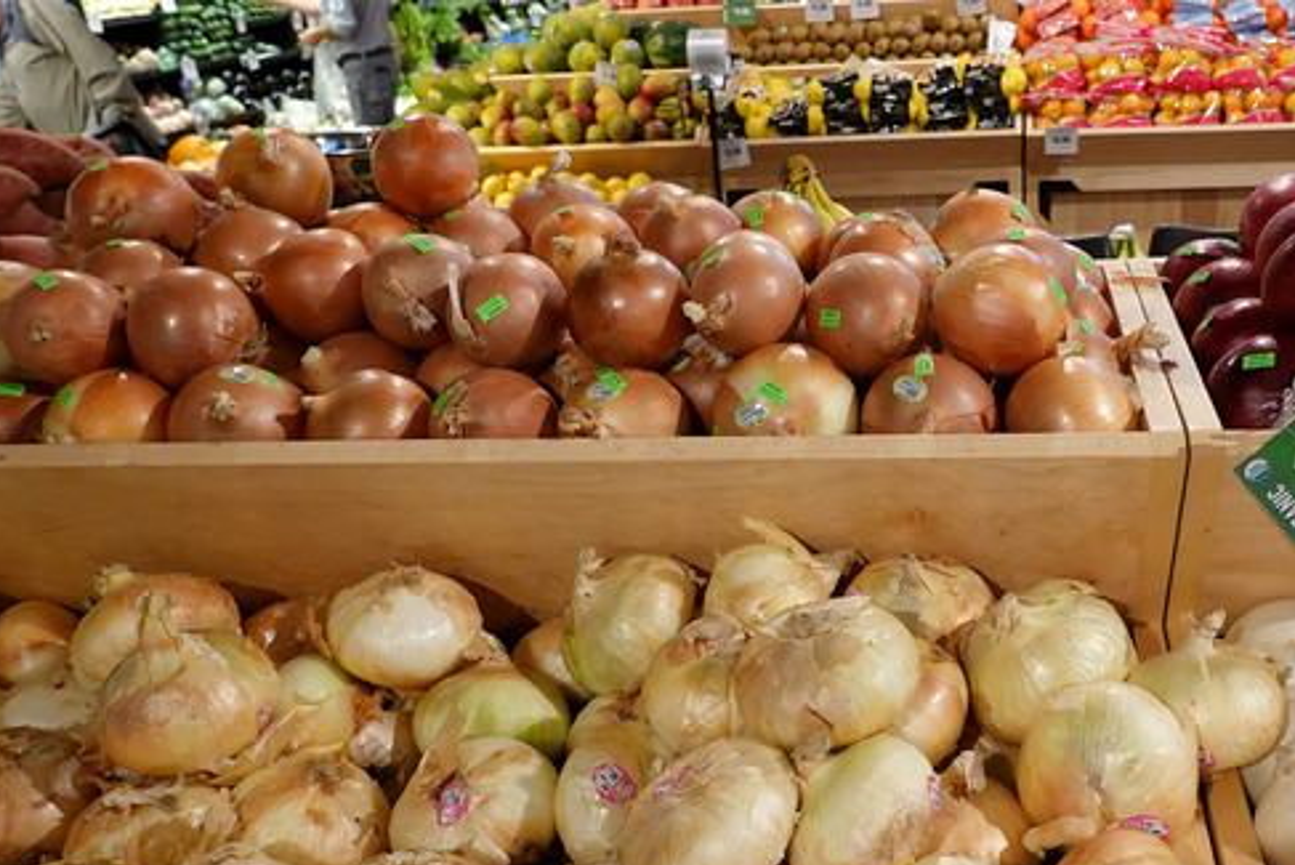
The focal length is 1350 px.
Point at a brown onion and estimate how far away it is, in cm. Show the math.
Position in the image: (190, 323)
Edge pixels: (126, 339), (253, 307)
Span in pixels = sqrt((253 - 126)^2 + (339 - 307)^2) = 131 px
Actual span ≈ 7.8 cm
Depth = focal length * actual span / span in pixels = 1350 * 7.8 / 131 = 80.4 cm
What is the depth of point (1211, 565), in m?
0.731
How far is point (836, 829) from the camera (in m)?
0.543
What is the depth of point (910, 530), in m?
0.720
